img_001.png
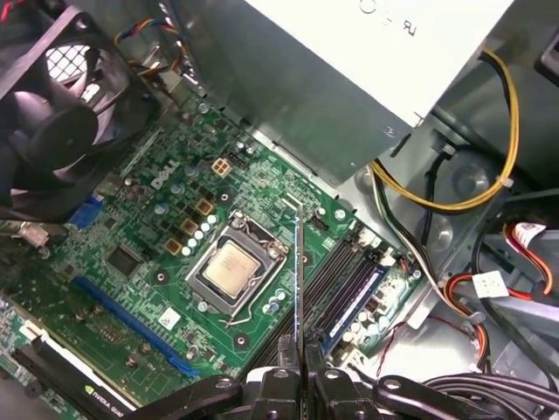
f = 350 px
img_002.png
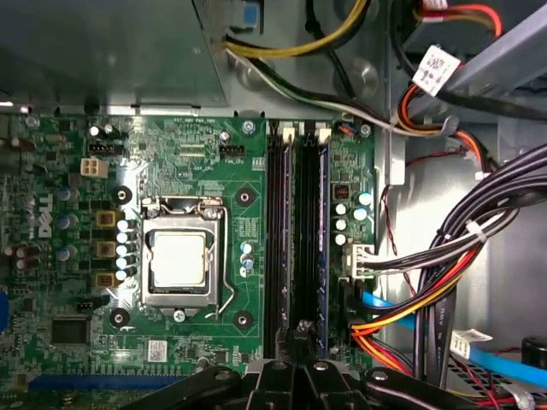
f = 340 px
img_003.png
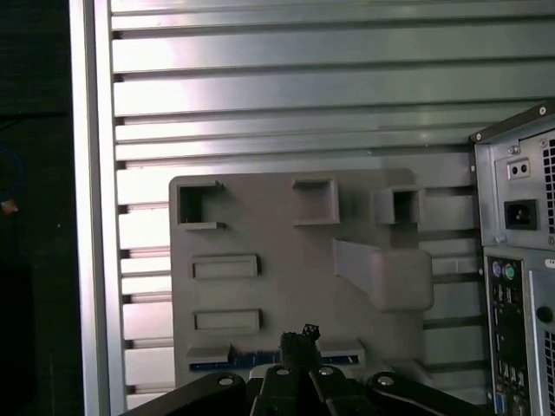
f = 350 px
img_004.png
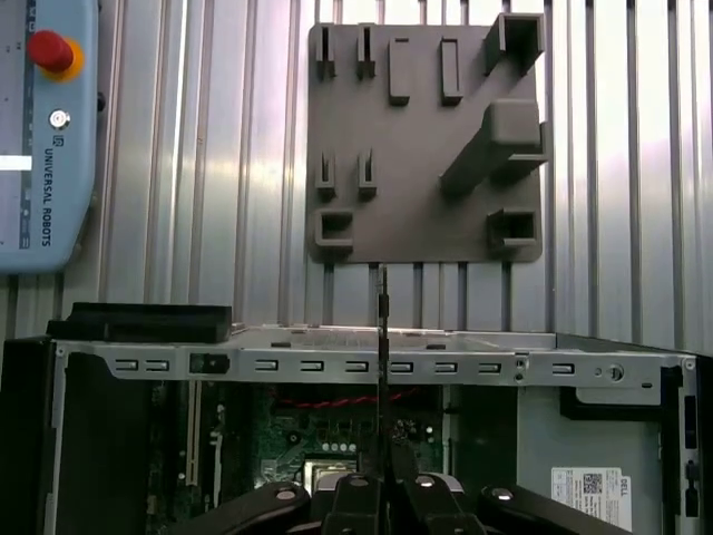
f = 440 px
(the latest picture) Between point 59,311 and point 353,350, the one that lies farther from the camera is point 59,311.
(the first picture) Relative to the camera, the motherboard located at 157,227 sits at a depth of 0.258 m.
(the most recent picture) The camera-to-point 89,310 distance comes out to 0.248 m.
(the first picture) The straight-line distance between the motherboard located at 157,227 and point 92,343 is 0.091 m.
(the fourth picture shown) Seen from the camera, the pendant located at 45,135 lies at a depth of 0.350 m.
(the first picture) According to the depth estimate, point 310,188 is 0.264 m from the camera.
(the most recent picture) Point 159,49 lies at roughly 0.402 m from the camera.
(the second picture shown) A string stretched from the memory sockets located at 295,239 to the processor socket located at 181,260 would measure 0.069 m.
